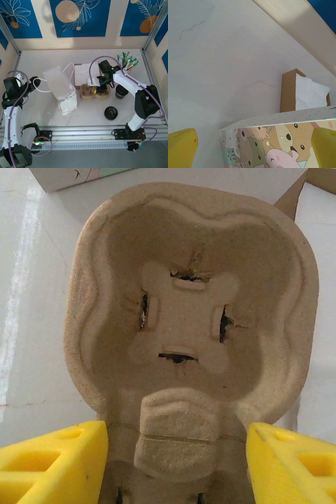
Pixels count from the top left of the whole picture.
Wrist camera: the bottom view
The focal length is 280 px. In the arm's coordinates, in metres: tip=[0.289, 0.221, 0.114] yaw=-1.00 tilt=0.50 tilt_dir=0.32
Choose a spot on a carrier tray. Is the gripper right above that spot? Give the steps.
Carrier tray: pixel (189, 308)
Where the gripper would land: (171, 419)
Error right in the image ≈ 0.014 m
Error up in the image ≈ 0.050 m
Image right, in the arm's axes = (cos(yaw), sin(yaw)) = (cos(-1.00), sin(-1.00)) = (0.540, -0.841)
Image up, in the arm's axes = (-sin(yaw), cos(yaw)) = (0.841, 0.540)
Move = error right · image right + error up · image up = 0.014 · (0.540, -0.841) + 0.050 · (0.841, 0.540) = (0.050, 0.015) m
Goal = tip + move = (0.289, 0.221) + (0.050, 0.015) = (0.339, 0.236) m
Length of the move = √(0.050² + 0.015²) = 0.052 m
Lined up (within 0.02 m)? 0.052 ≥ 0.02, so no
